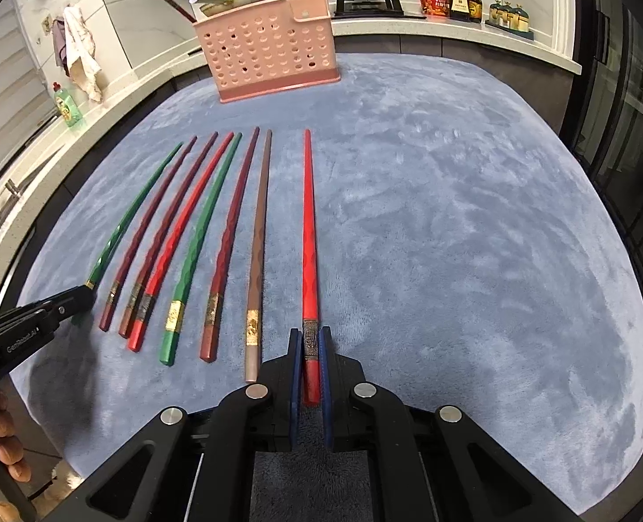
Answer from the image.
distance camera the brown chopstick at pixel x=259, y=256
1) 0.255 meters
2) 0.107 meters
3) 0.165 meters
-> 3) 0.165 meters
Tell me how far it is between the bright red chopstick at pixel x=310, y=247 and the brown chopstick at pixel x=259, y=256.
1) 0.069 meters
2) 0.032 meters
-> 2) 0.032 meters
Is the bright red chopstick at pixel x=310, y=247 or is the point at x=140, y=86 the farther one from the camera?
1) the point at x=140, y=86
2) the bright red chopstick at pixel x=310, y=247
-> 1) the point at x=140, y=86
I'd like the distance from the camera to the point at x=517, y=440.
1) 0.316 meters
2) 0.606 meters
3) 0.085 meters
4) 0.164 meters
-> 3) 0.085 meters
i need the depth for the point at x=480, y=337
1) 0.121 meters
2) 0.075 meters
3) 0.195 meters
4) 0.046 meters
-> 1) 0.121 meters
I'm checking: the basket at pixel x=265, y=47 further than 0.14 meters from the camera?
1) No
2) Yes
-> 2) Yes
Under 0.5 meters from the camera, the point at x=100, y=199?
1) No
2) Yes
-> 2) Yes
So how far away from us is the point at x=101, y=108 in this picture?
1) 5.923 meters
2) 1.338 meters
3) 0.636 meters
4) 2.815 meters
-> 3) 0.636 meters
